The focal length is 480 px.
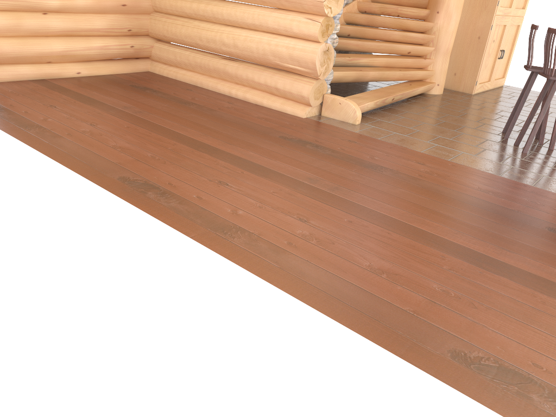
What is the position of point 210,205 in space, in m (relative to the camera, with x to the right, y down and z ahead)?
(-0.48, -0.02, 3.42)

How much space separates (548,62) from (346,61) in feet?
9.05

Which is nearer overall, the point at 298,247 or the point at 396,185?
the point at 298,247

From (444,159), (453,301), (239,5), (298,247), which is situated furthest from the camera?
(239,5)

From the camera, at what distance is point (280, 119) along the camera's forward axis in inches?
225

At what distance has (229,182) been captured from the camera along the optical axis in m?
3.84

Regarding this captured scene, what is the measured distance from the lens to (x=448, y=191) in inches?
163

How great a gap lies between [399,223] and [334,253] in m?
0.73

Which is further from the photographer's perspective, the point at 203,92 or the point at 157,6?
the point at 157,6

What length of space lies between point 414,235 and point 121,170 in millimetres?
2289

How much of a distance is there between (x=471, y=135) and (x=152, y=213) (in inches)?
170

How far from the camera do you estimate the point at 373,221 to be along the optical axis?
3.45 metres

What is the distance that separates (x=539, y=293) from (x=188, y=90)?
5127 mm

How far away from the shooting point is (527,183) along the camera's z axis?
4.54 m

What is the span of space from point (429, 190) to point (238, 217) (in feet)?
5.83

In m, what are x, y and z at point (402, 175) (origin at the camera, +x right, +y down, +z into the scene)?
(1.13, -0.30, 4.38)

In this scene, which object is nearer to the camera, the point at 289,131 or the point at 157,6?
the point at 289,131

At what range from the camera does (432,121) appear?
21.0 ft

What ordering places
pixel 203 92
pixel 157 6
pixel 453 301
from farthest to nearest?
1. pixel 157 6
2. pixel 203 92
3. pixel 453 301

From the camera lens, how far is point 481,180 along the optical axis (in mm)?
4479

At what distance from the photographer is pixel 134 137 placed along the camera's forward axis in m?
4.60

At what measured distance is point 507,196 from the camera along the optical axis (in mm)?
4174

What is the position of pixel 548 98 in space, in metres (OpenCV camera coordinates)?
(2.94, -1.19, 5.23)
